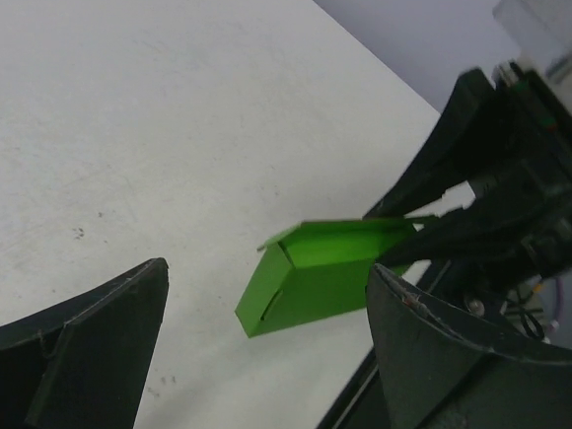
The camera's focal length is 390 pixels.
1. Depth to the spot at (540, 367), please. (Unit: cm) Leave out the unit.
4.9
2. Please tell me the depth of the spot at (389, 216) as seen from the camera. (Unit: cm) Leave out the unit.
26.1
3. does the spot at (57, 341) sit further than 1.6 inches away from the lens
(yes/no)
yes
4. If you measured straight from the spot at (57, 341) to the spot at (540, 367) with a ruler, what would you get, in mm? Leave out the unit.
83
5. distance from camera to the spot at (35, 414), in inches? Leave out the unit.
2.7
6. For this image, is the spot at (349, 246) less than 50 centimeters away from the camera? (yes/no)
yes
